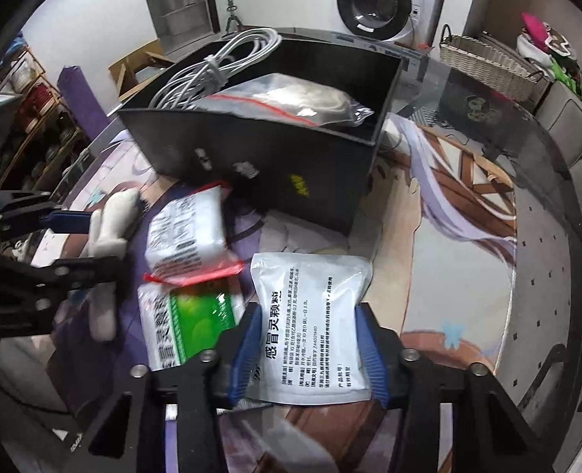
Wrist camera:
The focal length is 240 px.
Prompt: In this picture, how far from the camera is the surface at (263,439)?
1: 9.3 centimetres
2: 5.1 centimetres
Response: 1

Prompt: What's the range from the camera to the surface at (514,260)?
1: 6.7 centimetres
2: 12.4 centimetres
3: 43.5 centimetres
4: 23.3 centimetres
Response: 2

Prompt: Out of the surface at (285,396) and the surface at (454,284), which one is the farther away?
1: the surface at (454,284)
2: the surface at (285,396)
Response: 1

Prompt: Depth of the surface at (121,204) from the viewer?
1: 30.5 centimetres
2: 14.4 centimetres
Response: 2

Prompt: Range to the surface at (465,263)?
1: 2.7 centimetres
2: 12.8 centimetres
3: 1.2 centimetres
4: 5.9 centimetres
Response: 2

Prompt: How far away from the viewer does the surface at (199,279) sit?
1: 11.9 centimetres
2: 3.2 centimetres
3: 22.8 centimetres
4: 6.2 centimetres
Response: 1

